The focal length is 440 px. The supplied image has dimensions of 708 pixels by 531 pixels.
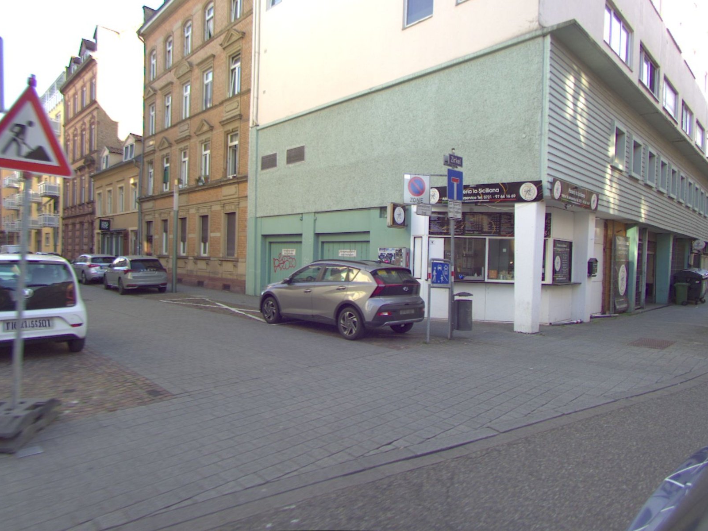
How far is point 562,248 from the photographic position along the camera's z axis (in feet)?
38.6

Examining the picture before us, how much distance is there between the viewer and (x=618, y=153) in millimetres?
12878

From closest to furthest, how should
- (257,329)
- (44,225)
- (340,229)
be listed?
(257,329), (340,229), (44,225)

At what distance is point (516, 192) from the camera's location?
394 inches

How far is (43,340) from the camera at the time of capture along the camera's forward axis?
5.96 m

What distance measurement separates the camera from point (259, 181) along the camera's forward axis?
55.3 feet

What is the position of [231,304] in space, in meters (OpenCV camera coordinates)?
(-3.84, 1.17, 13.50)

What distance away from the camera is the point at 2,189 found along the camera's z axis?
62.2 metres

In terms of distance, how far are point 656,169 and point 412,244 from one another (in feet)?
33.9

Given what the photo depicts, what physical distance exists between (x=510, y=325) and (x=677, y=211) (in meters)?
13.1

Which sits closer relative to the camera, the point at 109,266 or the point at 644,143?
the point at 644,143

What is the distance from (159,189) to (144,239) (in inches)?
139

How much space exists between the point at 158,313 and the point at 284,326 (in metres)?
3.94

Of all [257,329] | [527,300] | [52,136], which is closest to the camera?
[52,136]

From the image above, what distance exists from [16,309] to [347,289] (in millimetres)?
5290

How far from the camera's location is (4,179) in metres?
53.7

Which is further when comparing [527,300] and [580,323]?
[580,323]

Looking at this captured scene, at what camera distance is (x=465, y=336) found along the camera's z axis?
908cm

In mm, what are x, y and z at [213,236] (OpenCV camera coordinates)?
(-6354, -1243, 19467)

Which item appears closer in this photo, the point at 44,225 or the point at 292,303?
the point at 292,303

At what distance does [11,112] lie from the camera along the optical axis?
3.55 meters

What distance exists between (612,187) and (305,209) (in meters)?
9.13

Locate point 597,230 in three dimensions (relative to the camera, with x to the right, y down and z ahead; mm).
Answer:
(7358, -1029, 13843)
